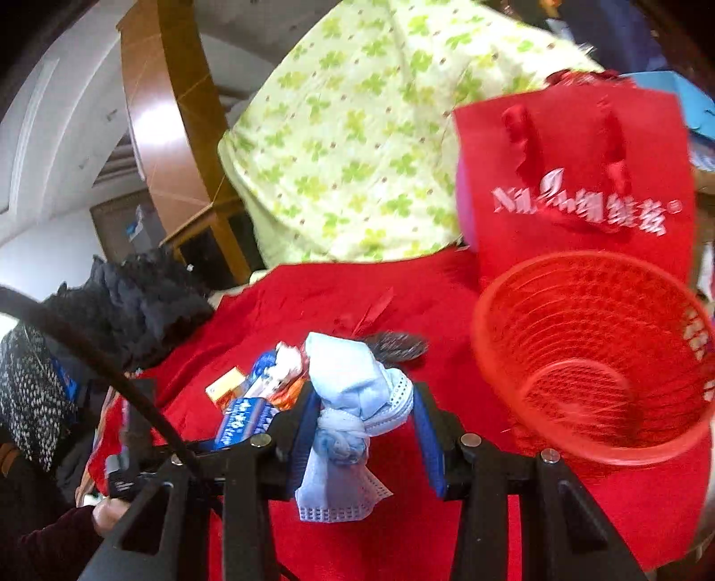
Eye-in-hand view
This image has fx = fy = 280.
<question>Find the distance between the basket at pixel (x=594, y=352) and the camera.
A: 70.6 centimetres
B: 41.5 centimetres
C: 24.4 centimetres</question>
<answer>C: 24.4 centimetres</answer>
<question>Based on this photo, what's the distance between the basket at pixel (x=594, y=352) and the knotted pale-blue face mask at pixel (x=352, y=420)?
A: 31.8 centimetres
B: 63.0 centimetres
C: 16.1 centimetres</question>
<answer>A: 31.8 centimetres</answer>
<question>Camera distance of the spot at pixel (x=187, y=147)?
A: 300.5 centimetres
B: 159.2 centimetres
C: 567.1 centimetres
D: 84.4 centimetres</question>
<answer>D: 84.4 centimetres</answer>
<question>What is the distance between the camera and the knotted pale-blue face mask at pixel (x=352, y=420)?
A: 31.6 centimetres
B: 15.8 centimetres
C: 22.3 centimetres
D: 11.1 centimetres</question>
<answer>D: 11.1 centimetres</answer>
<question>Depth reading at the spot at pixel (x=488, y=299)?
A: 21.6 centimetres
B: 36.9 centimetres</question>
<answer>A: 21.6 centimetres</answer>
